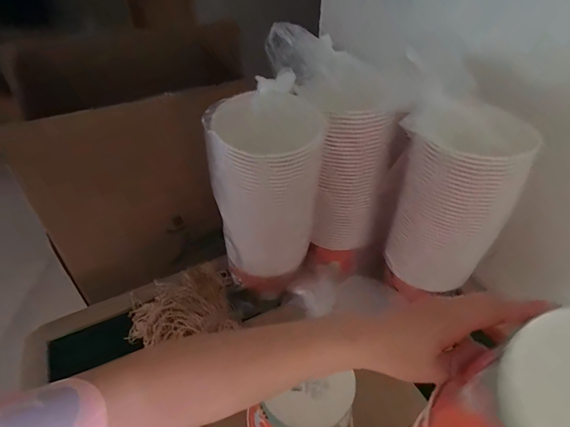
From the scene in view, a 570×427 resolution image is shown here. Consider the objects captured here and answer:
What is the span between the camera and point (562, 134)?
702 millimetres

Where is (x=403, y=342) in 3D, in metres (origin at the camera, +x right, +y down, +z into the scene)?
(0.096, 0.105, 0.287)

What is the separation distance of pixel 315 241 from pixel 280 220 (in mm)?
106

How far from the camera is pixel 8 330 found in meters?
1.34

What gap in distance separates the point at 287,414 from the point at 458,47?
648 mm

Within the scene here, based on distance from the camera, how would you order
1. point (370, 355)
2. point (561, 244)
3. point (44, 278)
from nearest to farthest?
point (370, 355)
point (561, 244)
point (44, 278)

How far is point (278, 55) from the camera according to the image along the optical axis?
0.58 metres

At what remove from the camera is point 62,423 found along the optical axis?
245 mm

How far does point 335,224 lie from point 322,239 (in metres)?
0.04

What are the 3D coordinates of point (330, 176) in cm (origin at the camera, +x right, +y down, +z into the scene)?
(7.6, -6.2, 59.0)

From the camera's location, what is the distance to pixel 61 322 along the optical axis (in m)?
0.76

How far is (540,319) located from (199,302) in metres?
0.61

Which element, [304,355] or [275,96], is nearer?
[304,355]

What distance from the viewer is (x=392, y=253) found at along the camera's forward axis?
66.5cm

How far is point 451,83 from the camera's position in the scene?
657 millimetres

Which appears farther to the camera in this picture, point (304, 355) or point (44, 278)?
point (44, 278)

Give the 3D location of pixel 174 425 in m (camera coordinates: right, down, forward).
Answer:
(-0.094, 0.180, 0.301)

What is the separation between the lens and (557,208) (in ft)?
2.54

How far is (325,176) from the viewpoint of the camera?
587 mm

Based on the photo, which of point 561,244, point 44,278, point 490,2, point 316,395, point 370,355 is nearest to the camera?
point 370,355

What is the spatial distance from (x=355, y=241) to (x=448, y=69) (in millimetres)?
360

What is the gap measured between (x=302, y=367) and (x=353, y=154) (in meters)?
0.36

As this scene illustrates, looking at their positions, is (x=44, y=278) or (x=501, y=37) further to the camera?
(x=44, y=278)
